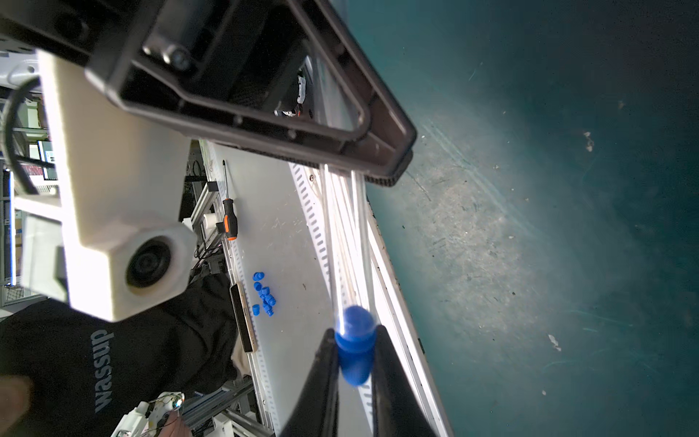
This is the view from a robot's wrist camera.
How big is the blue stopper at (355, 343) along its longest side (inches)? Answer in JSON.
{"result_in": 1.0}
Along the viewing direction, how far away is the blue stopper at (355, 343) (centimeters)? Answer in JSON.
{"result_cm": 7.8}
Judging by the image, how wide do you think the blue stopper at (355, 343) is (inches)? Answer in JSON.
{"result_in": 0.5}
